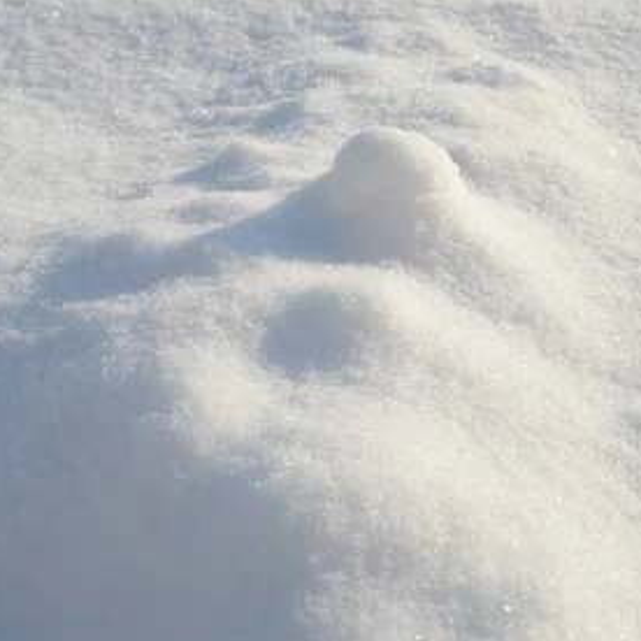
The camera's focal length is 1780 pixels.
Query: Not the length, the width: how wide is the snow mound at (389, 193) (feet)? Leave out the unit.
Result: 0.4
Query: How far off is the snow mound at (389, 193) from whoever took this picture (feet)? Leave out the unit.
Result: 4.9
